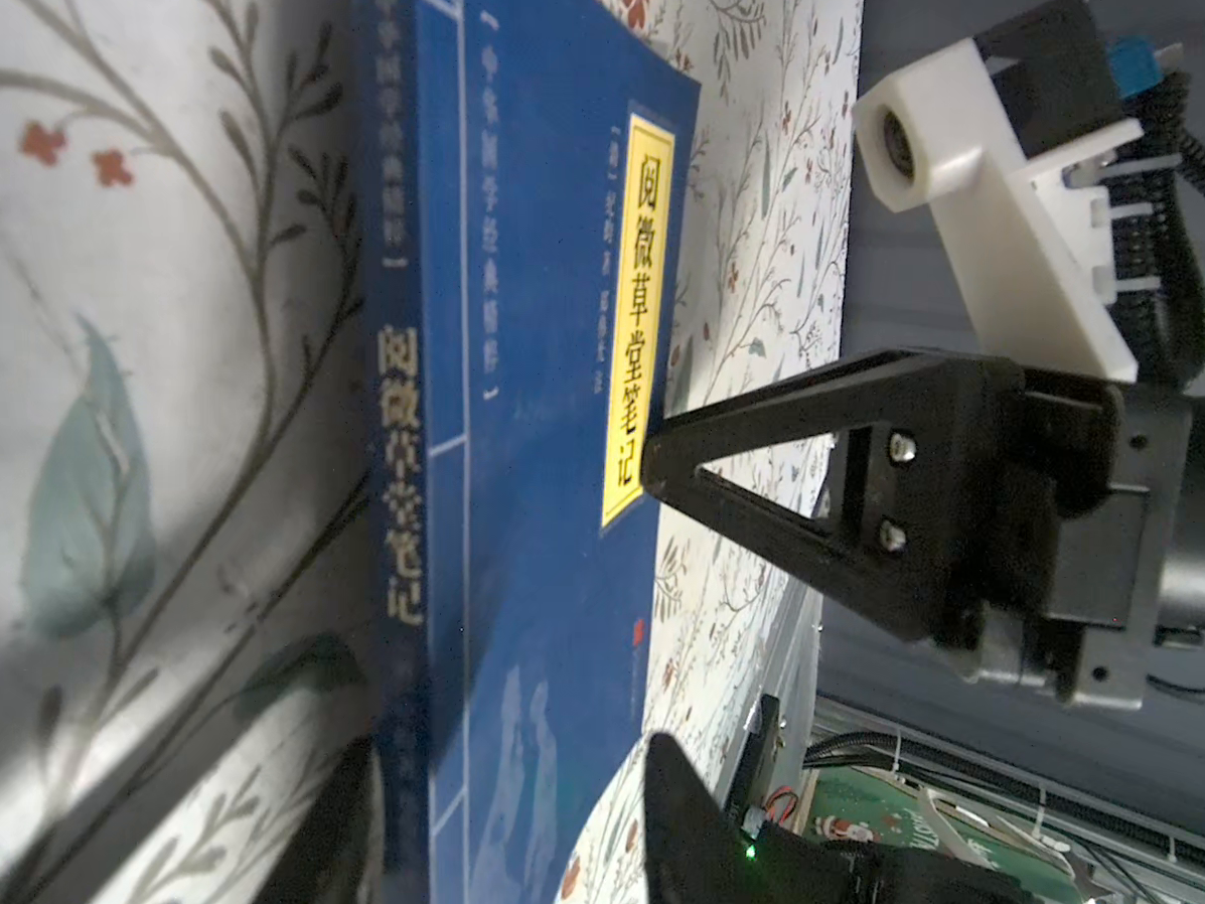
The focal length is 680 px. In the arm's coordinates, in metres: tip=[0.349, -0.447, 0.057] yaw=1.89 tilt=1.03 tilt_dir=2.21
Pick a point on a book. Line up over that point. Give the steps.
Book: at (525, 119)
Spot straight below the gripper: (454, 740)
Gap right in the image ≈ 0.019 m
Gap up in the image ≈ 0.084 m
Image right, in the arm's axes = (cos(yaw), sin(yaw)) = (cos(1.89), sin(1.89)) = (-0.314, 0.949)
Image up, in the arm's axes = (-sin(yaw), cos(yaw)) = (-0.949, -0.314)
Move = gap right × image right + gap up × image up = 0.019 × (-0.314, 0.949) + 0.084 × (-0.949, -0.314) = (-0.086, -0.008) m
Target = tip + move = (0.349, -0.447) + (-0.086, -0.008) = (0.263, -0.455) m
Length of the move = √((-0.086)² + (-0.008)²) = 0.086 m
Lined up to begin with (within 0.02 m)? 0.086 ≥ 0.02, so no
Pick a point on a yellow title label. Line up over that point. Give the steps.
Yellow title label: at (646, 173)
Spot straight below the gripper: (454, 740)
Gap right in the image ≈ 0.083 m
Gap up in the image ≈ 0.082 m
Image right, in the arm's axes = (cos(yaw), sin(yaw)) = (cos(1.89), sin(1.89)) = (-0.314, 0.949)
Image up, in the arm's axes = (-sin(yaw), cos(yaw)) = (-0.949, -0.314)
Move = gap right × image right + gap up × image up = 0.083 × (-0.314, 0.949) + 0.082 × (-0.949, -0.314) = (-0.104, 0.053) m
Target = tip + move = (0.349, -0.447) + (-0.104, 0.053) = (0.245, -0.394) m
Length of the move = √((-0.104)² + 0.053²) = 0.117 m
Lined up to begin with (within 0.02 m)? 0.117 ≥ 0.02, so no
